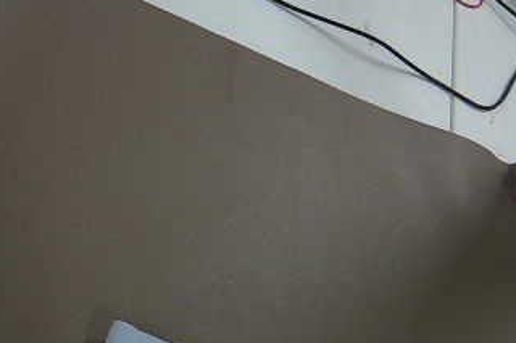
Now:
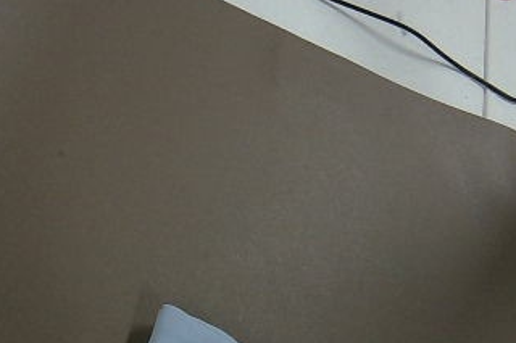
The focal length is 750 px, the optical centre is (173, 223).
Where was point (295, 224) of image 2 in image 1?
[250, 238]
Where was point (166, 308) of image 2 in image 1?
[117, 324]
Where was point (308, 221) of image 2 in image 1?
[263, 234]
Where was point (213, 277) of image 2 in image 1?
[166, 292]
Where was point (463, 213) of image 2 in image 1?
[419, 223]
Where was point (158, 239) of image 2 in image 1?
[112, 255]
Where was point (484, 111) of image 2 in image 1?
[450, 120]
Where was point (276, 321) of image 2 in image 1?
[229, 334]
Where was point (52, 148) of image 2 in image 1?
[5, 167]
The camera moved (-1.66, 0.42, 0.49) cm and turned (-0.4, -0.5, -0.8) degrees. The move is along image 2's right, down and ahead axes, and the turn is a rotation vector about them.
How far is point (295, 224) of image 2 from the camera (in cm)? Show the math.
Match in image 1: (250, 238)
Lens distortion: small
Corrected for the turn = (250, 238) rotated by (0.4, 0.5, 0.8) degrees = (256, 234)
Shift in x = 256 - 295 = -39 px
Pixels from centre = 256 - 173 = 83 px
Depth = (focal length * move right - pixels from centre * move ahead) / shift = (750 * (-1.66) - 83 * 0.49) / (-39) = (-1245 - 40.67) / (-39) = -1285.67 / (-39) = 33.0 cm
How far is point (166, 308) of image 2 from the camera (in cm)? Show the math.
Match in image 1: (117, 324)
Lens distortion: small
Corrected for the turn = (117, 324) rotated by (0.4, 0.5, 0.8) degrees = (122, 318)
Shift in x = 122 - 166 = -44 px
Pixels from centre = 122 - 173 = -51 px
Depth = (focal length * move right - pixels from centre * move ahead) / shift = (750 * (-1.66) - (-51) * 0.49) / (-44) = (-1245 - (-24.99)) / (-44) = -1220.01 / (-44) = 27.7 cm
